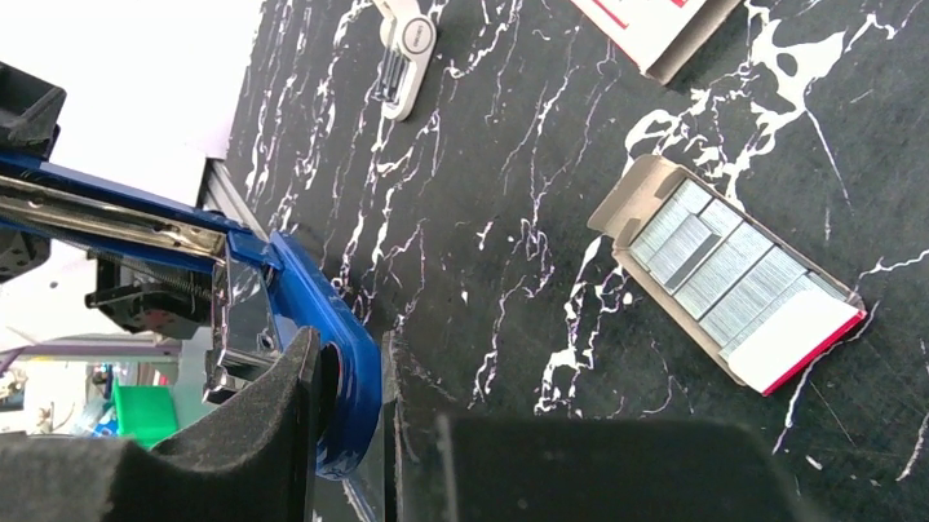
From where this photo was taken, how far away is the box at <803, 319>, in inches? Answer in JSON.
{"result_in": 6.3}

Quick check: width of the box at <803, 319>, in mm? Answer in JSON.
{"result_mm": 41}

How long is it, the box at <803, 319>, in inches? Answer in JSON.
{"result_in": 3.8}

